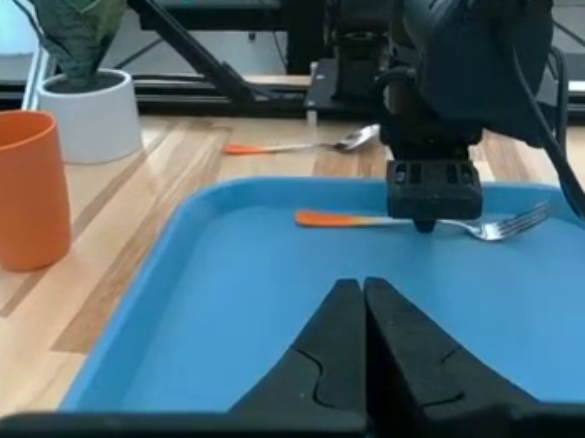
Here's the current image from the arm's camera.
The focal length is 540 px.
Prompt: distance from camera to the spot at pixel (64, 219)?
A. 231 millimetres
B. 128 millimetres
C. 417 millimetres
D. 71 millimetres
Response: C

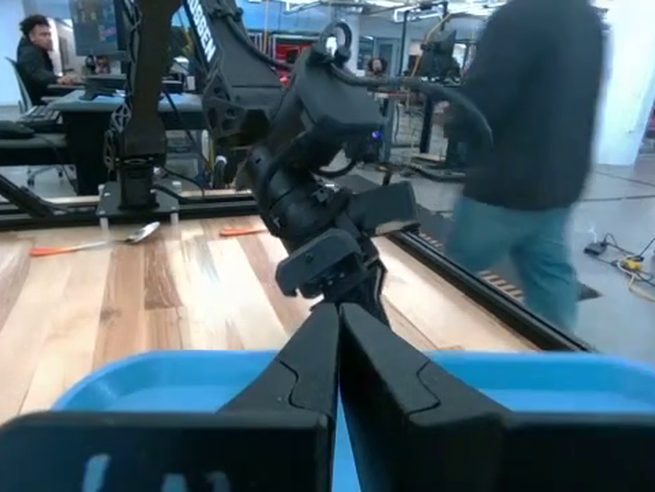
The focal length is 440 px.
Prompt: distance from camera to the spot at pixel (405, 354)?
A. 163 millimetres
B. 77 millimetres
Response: B

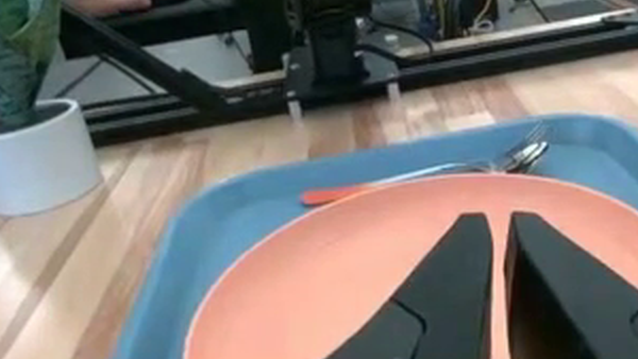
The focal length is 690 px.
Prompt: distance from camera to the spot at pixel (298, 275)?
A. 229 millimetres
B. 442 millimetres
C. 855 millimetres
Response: B

